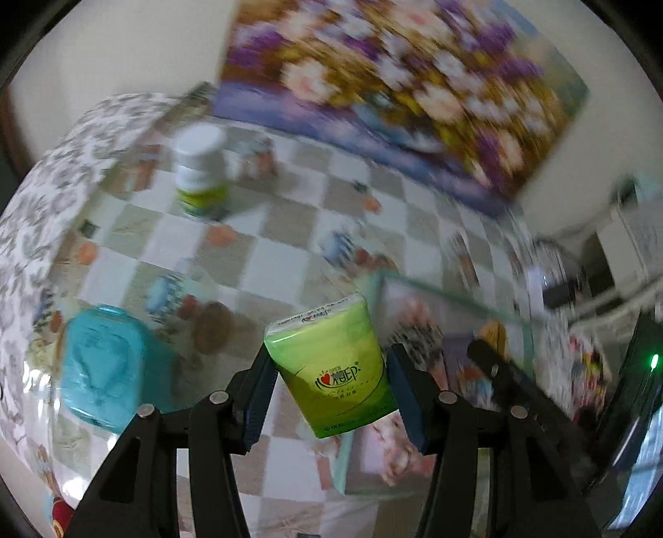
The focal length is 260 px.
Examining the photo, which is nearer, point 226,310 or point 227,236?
point 226,310

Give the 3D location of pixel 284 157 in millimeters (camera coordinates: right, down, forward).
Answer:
(-68, -190, 342)

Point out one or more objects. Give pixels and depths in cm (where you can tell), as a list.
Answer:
- white bottle (202, 172): 19.9 cm
- teal case (104, 366)
- green tissue pack (332, 366): 10.3 cm
- glass box (448, 296)

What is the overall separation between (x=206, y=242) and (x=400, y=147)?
1.105 ft

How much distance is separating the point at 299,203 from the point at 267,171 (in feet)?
0.234

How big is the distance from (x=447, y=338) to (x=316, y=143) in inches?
13.84

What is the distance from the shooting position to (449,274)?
13.49 inches

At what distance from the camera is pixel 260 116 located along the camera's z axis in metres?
0.346

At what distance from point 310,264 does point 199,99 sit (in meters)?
0.398

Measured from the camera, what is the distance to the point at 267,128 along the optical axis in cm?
36.1

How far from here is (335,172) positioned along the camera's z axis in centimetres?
35.6

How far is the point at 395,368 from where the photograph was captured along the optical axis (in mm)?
102

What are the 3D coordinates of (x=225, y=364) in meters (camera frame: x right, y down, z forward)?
(-0.099, 0.076, 0.218)

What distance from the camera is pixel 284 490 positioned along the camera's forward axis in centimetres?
18.2

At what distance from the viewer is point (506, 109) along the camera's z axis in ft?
0.891

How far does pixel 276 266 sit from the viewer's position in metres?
0.273

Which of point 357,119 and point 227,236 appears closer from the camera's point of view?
point 227,236

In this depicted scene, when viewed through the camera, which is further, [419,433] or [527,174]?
[527,174]
